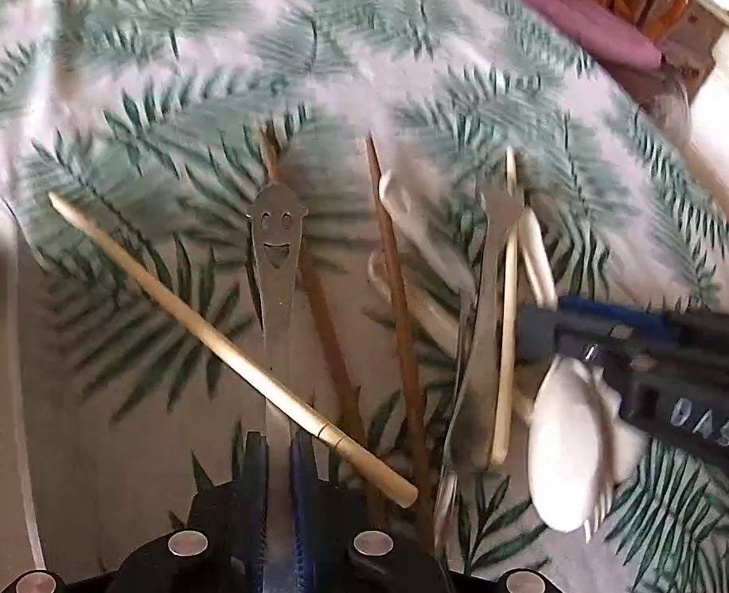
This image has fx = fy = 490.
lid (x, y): can't see any lid
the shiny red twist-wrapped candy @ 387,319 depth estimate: not visible
